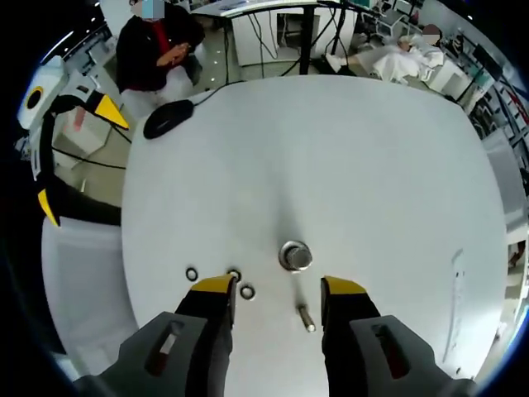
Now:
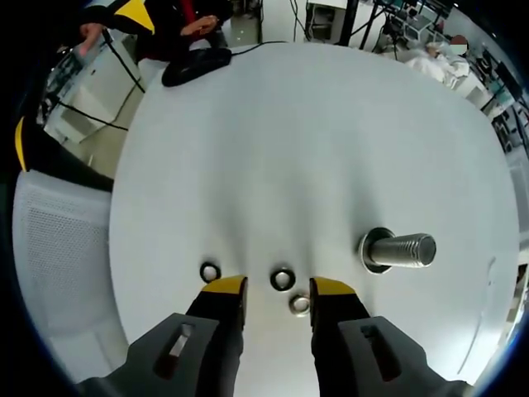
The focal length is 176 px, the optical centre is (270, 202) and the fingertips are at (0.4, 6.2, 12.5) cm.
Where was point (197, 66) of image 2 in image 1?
[169, 120]
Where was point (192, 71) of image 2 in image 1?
[166, 125]
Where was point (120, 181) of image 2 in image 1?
[126, 217]
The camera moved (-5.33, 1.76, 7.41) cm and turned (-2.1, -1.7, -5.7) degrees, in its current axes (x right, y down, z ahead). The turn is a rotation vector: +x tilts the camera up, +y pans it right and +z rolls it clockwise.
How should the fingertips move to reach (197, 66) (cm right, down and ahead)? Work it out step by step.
Match in image 1: (169, 120)
Lens distortion: too large to triangulate
Depth: about 16.8 cm
Right of the camera: about -9.8 cm
Down from the camera: about -18.1 cm
From the fingertips = (right, down, depth) - fingertips = (-9.8, -18.1, 16.8) - (0.4, 6.2, 12.5) = (-10.2, -24.3, 4.3) cm
If I closed now, would that point be between the fingertips? no
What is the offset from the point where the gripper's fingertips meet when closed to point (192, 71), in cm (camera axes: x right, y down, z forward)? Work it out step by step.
Match in image 1: (166, 125)
Lens distortion: too large to triangulate
Depth: about 17.0 cm
Right of the camera: about -10.5 cm
Down from the camera: about -17.5 cm
From the fingertips = (right, down, depth) - fingertips = (-10.5, -17.5, 17.0) - (0.4, 6.2, 12.5) = (-10.9, -23.7, 4.5) cm
If I closed now, would that point be between the fingertips? no
